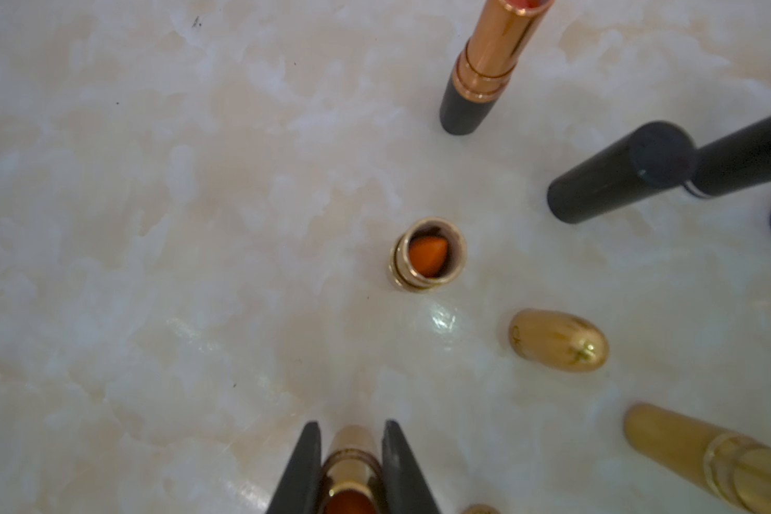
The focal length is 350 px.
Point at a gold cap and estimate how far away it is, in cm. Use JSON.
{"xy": [551, 336], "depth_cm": 11.5}
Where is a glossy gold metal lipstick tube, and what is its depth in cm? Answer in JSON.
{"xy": [752, 484], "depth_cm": 9.2}
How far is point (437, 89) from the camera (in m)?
0.16
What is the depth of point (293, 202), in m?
0.15
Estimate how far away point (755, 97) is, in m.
0.15
